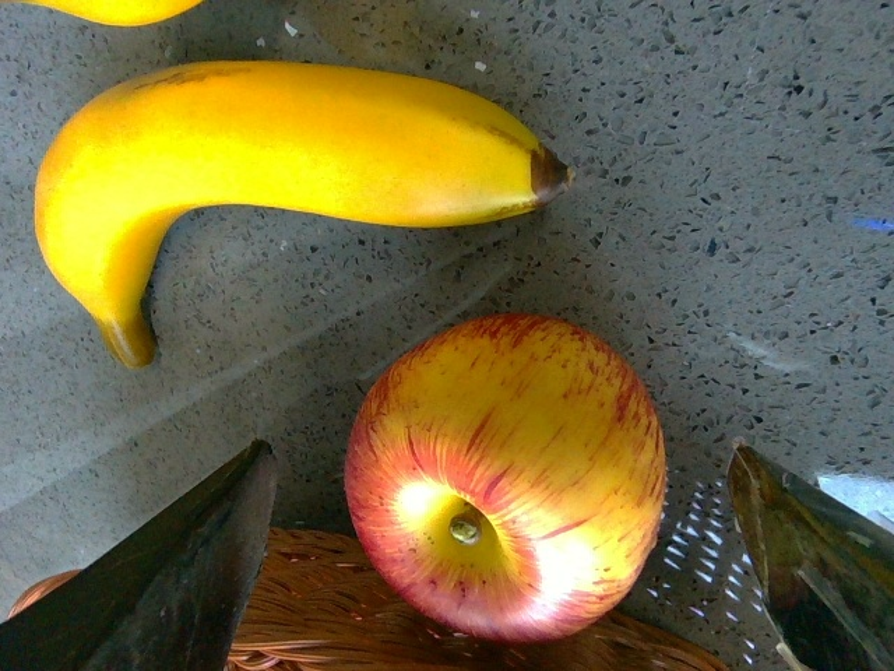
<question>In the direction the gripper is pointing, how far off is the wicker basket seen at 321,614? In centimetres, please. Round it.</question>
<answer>1 cm</answer>
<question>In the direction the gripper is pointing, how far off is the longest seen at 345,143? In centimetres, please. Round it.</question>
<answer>5 cm</answer>
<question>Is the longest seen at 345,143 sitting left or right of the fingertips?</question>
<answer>left</answer>
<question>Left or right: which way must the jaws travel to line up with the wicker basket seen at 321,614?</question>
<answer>left</answer>
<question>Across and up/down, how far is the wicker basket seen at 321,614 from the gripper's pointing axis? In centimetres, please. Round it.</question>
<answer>left: 4 cm; down: 6 cm</answer>
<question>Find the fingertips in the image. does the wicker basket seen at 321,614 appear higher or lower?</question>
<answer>lower</answer>
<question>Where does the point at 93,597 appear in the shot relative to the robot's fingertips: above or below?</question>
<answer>below</answer>
